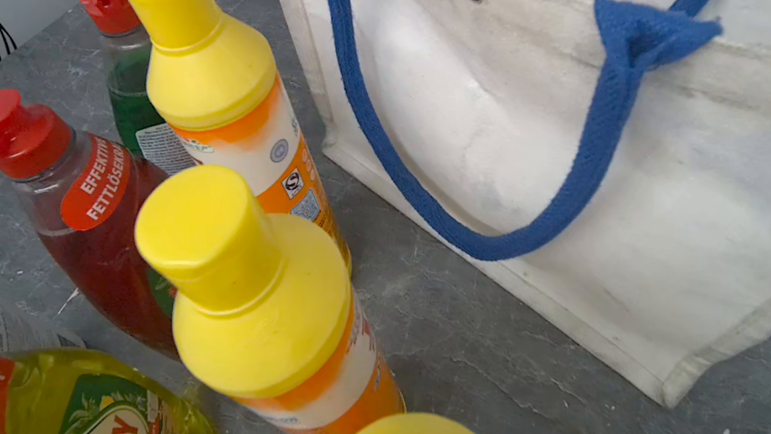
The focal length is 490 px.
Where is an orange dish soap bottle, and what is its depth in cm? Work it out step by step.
Position in the image: (216, 90)
Opposite edges: (179, 135), (286, 93)
Size in pixels = √((286 - 179)² + (135 - 93)²) = 115 px
True size ≈ 4.8 cm
Distance from the camera = focal length × true size / size in pixels = 490 × 4.8 / 115 = 20.5 cm
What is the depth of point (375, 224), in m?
0.388
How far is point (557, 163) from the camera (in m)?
0.230
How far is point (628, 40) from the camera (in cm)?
14.1
